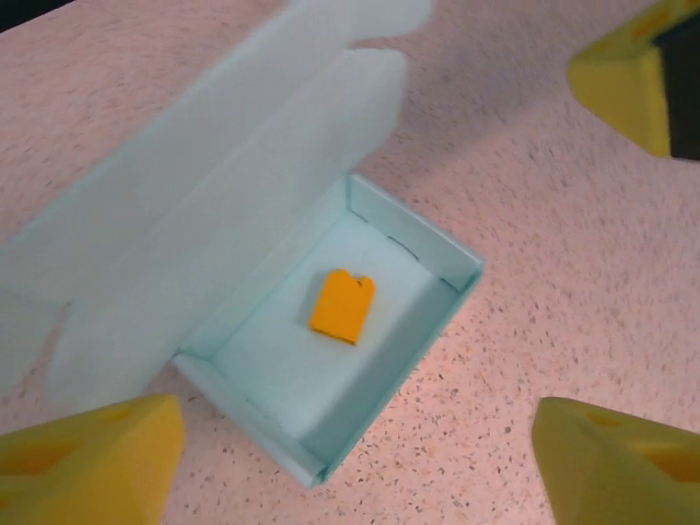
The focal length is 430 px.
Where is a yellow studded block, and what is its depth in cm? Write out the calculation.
Pixel: (343, 303)
Endpoints: (332, 336), (353, 277)
Size in pixels = √((353 − 332)² + (336 − 277)²) = 63 px
Real size ≈ 3.9 cm
Depth = focal length × real size ÷ size in pixels = 430 × 3.9 ÷ 63 = 26.6 cm
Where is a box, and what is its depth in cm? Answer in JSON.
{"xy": [190, 252], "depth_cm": 17.5}
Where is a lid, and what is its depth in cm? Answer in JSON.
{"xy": [173, 221], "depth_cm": 15.1}
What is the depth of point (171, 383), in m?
0.265
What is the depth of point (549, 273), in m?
0.286
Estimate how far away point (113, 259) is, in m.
0.137
